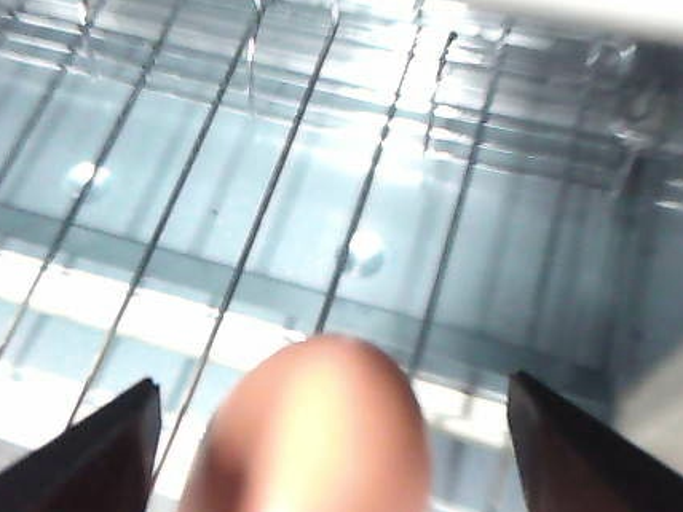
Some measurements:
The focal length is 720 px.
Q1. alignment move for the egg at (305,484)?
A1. 0.5 centimeters left, 0.4 centimeters down

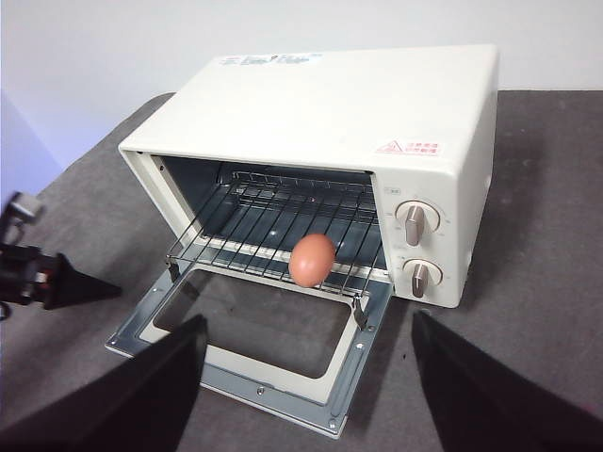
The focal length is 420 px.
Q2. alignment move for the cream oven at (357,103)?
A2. 4.6 centimeters right, 3.4 centimeters up

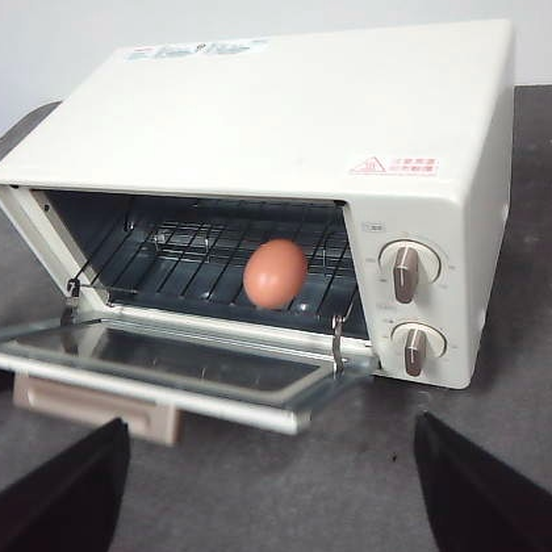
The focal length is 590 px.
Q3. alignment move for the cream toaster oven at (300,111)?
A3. 2.0 centimeters right, 4.1 centimeters up

